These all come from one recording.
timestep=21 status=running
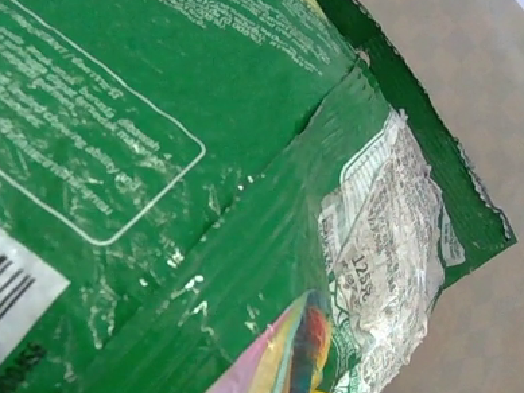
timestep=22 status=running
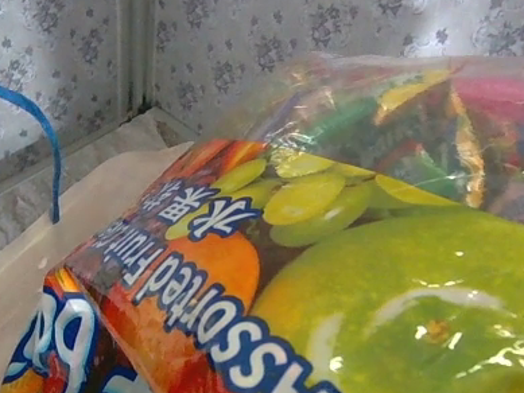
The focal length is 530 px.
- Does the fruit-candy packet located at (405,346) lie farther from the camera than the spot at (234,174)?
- no
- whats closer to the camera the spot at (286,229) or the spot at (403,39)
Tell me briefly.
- Looks like the spot at (286,229).
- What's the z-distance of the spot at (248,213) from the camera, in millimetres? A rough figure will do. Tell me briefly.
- Approximately 96 millimetres.
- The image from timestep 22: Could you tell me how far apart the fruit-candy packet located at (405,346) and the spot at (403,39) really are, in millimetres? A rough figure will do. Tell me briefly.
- Just about 501 millimetres.
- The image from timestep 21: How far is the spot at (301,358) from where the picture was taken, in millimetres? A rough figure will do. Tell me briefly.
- The spot at (301,358) sits about 62 millimetres away.
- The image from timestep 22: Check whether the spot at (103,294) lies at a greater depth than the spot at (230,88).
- no
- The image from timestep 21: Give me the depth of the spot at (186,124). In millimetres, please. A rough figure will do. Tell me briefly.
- Roughly 67 millimetres.
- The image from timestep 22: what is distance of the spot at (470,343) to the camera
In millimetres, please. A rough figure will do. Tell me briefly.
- Depth: 60 millimetres.
